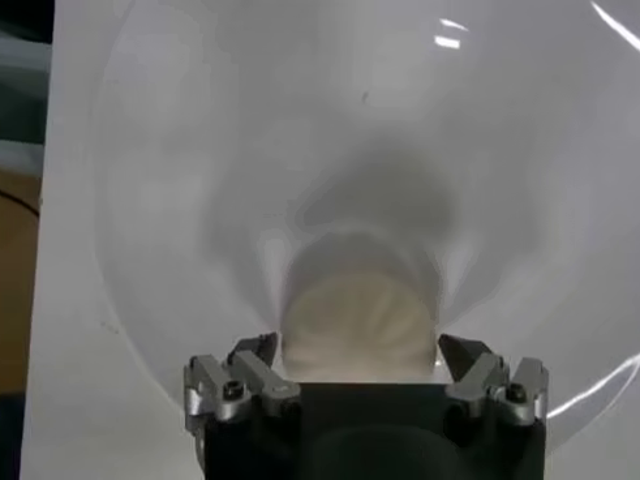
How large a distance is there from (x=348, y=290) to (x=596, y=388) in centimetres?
15.4

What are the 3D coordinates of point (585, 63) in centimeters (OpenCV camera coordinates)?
(14.3, -9.5, 22.1)

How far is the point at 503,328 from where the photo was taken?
239mm

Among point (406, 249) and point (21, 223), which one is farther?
point (21, 223)

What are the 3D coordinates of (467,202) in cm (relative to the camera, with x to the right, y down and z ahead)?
(8.3, -2.1, 23.5)

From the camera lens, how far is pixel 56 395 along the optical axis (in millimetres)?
248

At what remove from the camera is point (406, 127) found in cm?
23.2

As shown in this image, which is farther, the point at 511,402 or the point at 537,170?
the point at 537,170

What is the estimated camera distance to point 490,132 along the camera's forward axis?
0.758ft

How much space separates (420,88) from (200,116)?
0.390ft

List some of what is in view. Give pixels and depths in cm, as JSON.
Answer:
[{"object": "baozi", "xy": [359, 320], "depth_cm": 24.1}]

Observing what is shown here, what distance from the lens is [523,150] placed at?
23.1 centimetres

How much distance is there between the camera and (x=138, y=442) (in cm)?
24.8

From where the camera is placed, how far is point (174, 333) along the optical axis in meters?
0.23

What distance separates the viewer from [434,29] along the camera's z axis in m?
0.23

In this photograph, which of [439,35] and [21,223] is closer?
[439,35]

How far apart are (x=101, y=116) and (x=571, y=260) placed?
0.857 feet

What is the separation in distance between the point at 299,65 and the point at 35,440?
257 mm
